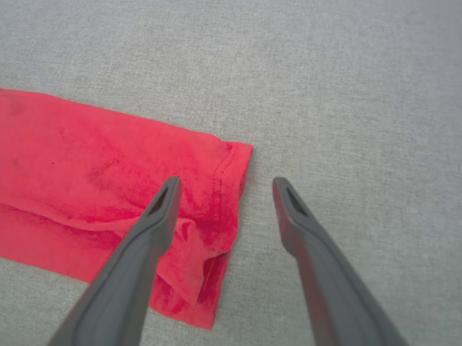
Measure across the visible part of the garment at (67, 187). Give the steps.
Actual size ~ 12.8 cm
Edges: (47, 269), (88, 105)
Size in pixels = sqrt((88 - 47)**2 + (269 - 105)**2) = 169 px
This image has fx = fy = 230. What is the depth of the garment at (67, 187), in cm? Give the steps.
Depth = focal length * actual size / size in pixels = 230 * 12.8 / 169 = 17.4 cm
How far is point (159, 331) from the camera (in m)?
0.15
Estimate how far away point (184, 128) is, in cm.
18.7
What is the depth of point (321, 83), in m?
0.20
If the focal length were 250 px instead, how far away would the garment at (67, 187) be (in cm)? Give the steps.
Depth = focal length * actual size / size in pixels = 250 * 12.8 / 169 = 18.9 cm
